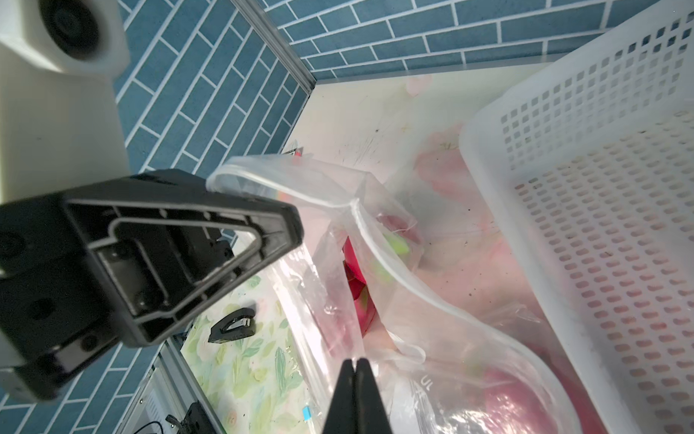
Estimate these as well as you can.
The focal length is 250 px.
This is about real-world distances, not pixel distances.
Any idea how far the point at column 619, row 291 is from the point at column 568, row 21?

About 0.343m.

From the camera, how far is the point at column 291, row 415?

About 0.376m.

Range to the point at column 589, row 226?

About 0.278m.

Now find how far the point at column 559, row 54 is from the point at column 184, row 145.

About 0.699m.

What's the distance from my viewpoint to the point at column 551, row 202?

About 0.307m.

closer to camera: the point at column 184, row 145 or the point at column 568, row 21?

The point at column 568, row 21.

Can you measure the point at column 291, row 415 to the point at column 589, row 226?

About 0.453m.

